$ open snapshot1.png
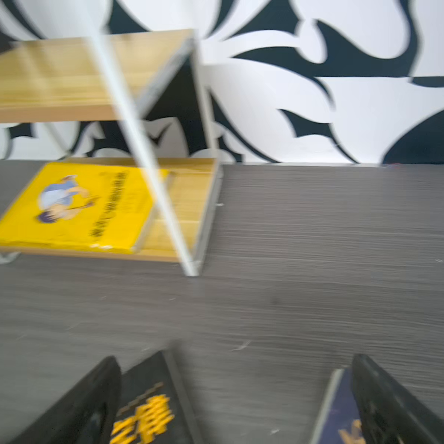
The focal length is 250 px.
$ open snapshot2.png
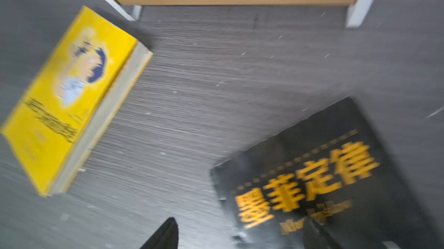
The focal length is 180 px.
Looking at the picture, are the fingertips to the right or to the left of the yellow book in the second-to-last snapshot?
right
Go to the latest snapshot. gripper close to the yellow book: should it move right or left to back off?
right
